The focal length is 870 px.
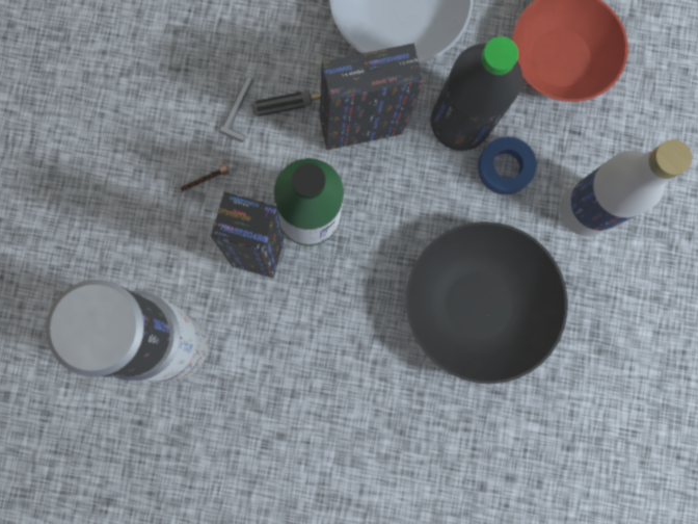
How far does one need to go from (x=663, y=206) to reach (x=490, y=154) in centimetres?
20.0

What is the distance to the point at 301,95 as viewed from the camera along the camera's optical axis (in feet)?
3.11

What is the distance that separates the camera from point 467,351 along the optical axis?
0.93m

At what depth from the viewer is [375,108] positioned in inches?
33.19

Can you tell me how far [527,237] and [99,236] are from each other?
454mm

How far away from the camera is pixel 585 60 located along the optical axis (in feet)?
3.22

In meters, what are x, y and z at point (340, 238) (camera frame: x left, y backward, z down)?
(0.010, -0.948, -0.025)

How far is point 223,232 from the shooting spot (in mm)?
735

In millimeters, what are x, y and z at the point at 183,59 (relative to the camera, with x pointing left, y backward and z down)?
(184, -966, -224)

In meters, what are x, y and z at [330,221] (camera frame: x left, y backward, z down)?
(0.018, -0.842, -0.038)

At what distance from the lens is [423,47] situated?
967 mm

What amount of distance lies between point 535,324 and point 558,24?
33.8cm

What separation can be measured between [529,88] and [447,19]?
4.70 inches

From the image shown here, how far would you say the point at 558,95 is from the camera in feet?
3.15

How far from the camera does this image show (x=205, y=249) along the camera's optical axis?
940mm

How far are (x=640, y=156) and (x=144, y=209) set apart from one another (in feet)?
1.66

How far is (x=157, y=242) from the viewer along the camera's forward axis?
0.94m

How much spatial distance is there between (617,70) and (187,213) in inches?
19.26
